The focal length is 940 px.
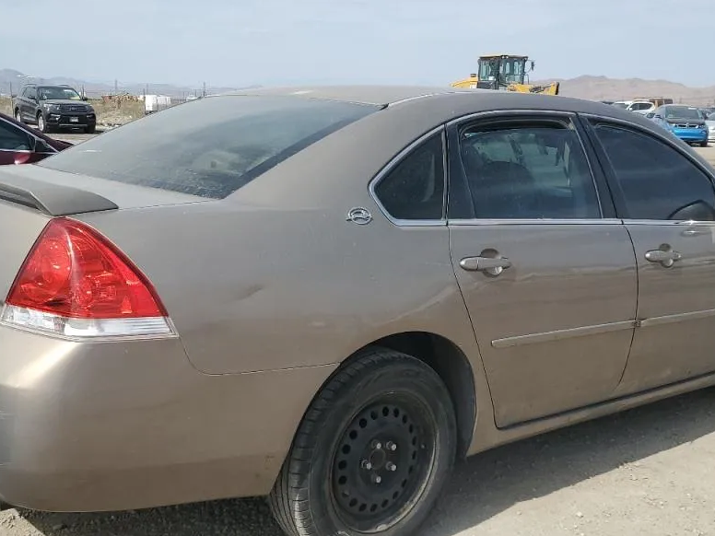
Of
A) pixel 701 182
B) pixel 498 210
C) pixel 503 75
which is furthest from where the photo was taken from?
pixel 503 75

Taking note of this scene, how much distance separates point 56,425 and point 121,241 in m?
0.54

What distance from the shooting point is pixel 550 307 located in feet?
12.1

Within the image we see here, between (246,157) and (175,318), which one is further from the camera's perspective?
(246,157)

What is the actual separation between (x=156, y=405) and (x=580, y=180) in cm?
220

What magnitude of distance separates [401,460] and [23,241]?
1.48m

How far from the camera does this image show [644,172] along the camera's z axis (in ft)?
14.3

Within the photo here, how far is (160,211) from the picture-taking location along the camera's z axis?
2829mm

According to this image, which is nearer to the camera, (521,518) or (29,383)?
(29,383)

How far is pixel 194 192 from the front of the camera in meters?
3.09

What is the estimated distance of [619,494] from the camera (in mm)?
3978

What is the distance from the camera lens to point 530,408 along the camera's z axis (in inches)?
148

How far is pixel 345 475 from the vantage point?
318 centimetres

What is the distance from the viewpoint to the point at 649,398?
171 inches

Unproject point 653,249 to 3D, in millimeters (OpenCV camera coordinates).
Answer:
(1305, -82, 4166)

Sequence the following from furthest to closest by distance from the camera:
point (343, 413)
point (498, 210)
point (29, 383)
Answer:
1. point (498, 210)
2. point (343, 413)
3. point (29, 383)

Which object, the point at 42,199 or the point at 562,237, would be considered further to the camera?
the point at 562,237

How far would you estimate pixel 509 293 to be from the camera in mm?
3529

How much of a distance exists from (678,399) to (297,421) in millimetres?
3142

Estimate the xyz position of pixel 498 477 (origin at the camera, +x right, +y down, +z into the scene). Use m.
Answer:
(0.62, 0.92, 4.11)

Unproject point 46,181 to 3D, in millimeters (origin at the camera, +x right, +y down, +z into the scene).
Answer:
(-969, -267, 2965)

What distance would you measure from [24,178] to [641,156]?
2.75m

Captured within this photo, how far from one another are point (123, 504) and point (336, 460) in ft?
2.40
